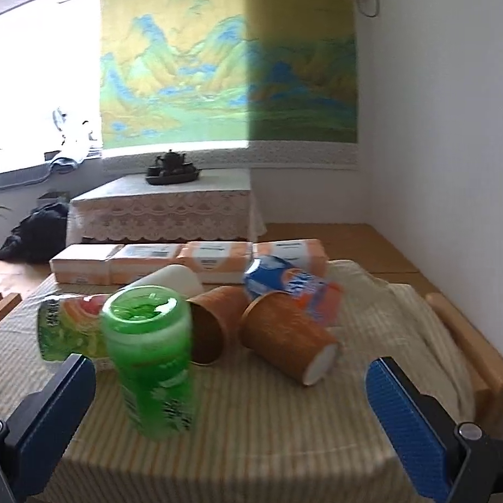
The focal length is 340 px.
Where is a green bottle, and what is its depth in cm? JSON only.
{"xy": [155, 359], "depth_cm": 21.7}
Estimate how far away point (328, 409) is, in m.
0.27
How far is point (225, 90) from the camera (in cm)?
164.9
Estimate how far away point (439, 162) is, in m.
1.04
